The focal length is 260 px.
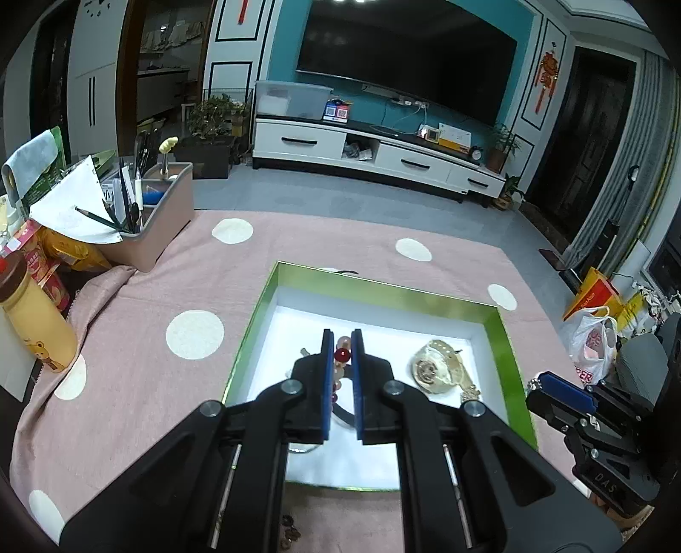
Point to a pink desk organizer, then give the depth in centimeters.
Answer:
(165,212), 31.8 centimeters

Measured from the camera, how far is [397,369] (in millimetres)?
281

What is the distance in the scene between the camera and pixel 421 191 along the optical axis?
195.7 centimetres

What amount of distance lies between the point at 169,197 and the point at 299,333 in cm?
27.7

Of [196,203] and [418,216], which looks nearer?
[196,203]

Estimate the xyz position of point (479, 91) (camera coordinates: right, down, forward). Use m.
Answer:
(1.129, -1.455, 1.536)

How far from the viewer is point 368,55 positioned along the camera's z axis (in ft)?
4.522

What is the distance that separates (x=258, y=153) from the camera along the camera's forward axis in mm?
1580

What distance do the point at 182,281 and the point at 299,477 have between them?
0.279m

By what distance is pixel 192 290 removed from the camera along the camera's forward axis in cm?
30.3

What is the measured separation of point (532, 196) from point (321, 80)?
245.7 centimetres

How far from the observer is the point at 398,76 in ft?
4.902

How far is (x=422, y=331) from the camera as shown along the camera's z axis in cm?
32.3

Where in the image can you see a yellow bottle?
[38, 323]

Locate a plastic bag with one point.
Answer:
(592, 340)

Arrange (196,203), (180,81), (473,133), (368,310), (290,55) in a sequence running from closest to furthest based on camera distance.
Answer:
1. (368,310)
2. (196,203)
3. (290,55)
4. (473,133)
5. (180,81)

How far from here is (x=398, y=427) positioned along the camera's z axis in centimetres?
6.5

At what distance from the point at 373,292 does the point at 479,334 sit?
0.546ft

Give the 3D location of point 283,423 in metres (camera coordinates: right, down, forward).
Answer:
(-0.017, 0.045, 0.065)

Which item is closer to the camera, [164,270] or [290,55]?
[164,270]
